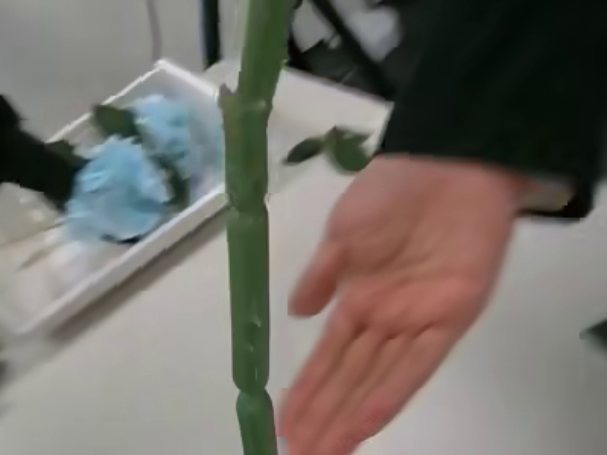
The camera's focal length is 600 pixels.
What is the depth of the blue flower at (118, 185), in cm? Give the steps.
Real size ≈ 12.5 cm
Opposite edges: (118, 139), (118, 241)
Size in the image = 241 - 139 = 102 px
Distance from the camera = focal length × real size / size in the image = 600 × 12.5 / 102 = 73.5 cm
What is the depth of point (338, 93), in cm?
85.0
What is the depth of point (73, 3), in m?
1.968
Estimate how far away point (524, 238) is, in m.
0.517
